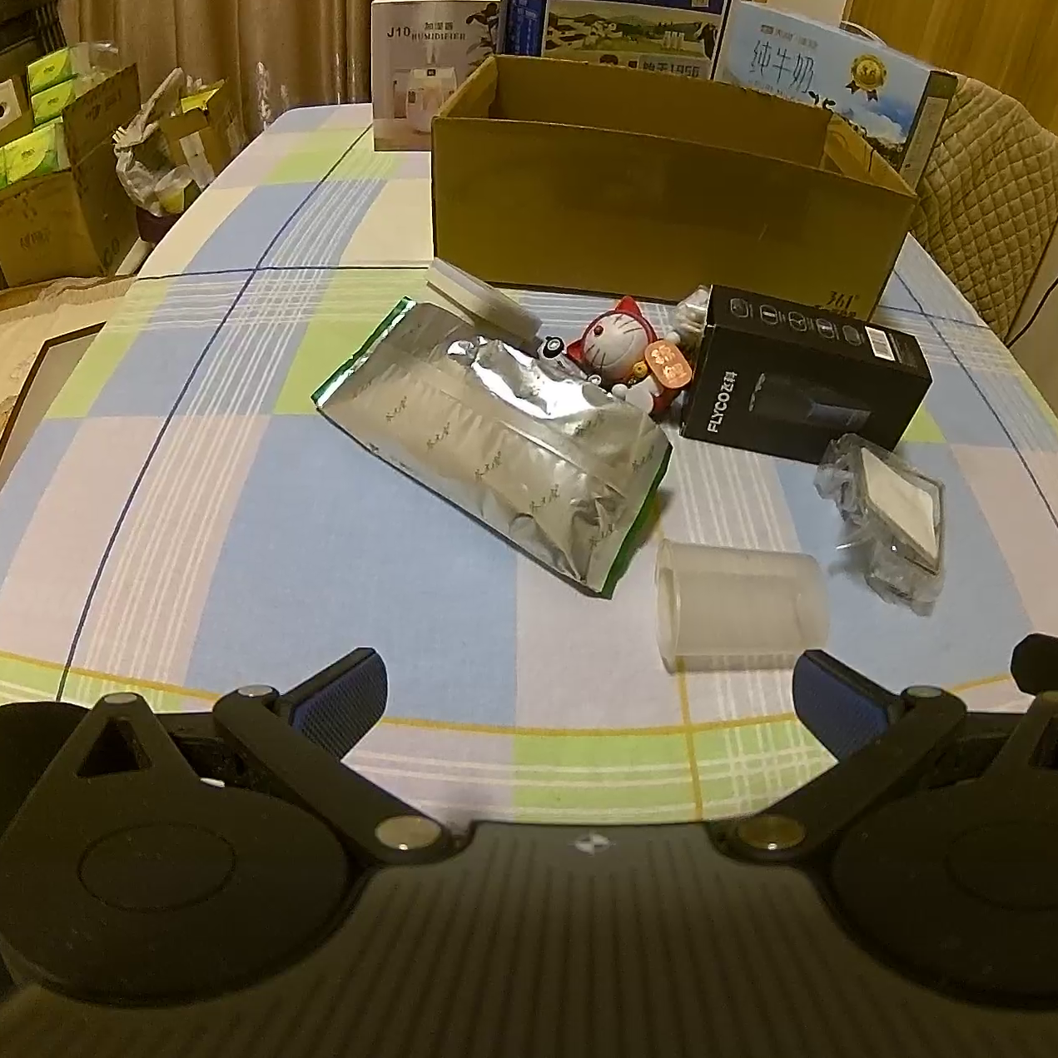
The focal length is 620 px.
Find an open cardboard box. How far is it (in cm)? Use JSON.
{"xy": [666, 201], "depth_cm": 36.9}
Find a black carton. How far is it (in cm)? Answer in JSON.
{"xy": [807, 376], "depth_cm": 30.4}
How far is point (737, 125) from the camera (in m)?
0.50
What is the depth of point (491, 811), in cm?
21.3
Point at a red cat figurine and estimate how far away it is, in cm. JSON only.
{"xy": [621, 347], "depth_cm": 33.9}
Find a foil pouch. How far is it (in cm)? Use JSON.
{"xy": [494, 435], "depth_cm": 27.9}
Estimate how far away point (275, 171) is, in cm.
53.4
